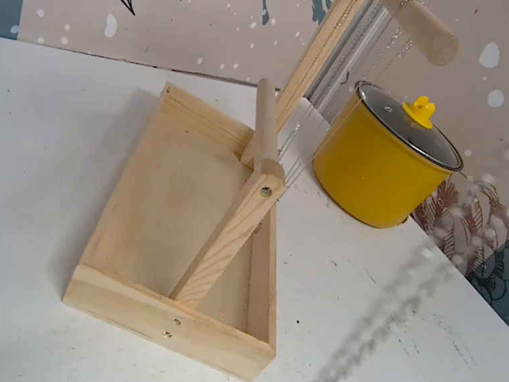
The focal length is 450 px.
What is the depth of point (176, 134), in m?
0.52
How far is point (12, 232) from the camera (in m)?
0.33
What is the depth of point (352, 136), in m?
0.58
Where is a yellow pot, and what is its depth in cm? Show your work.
Position in the image: (384, 156)
Endpoints: (342, 108), (425, 197)
Size in pixels = √((425 − 342)² + (197 − 108)²) = 122 px
True size ≈ 15.2 cm
Depth = focal length × true size / size in pixels = 450 × 15.2 / 122 = 56.1 cm
